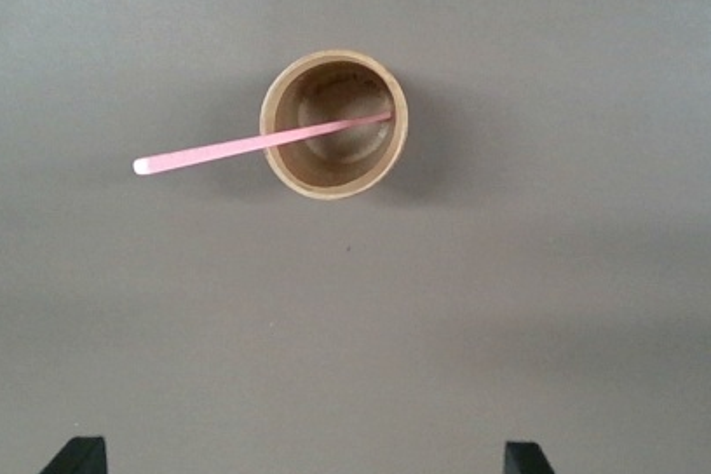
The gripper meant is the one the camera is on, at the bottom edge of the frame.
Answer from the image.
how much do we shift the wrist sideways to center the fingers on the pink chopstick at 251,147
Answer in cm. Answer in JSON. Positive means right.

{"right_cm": -4.3}

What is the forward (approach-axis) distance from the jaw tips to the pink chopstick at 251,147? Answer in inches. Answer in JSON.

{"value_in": 8.1}

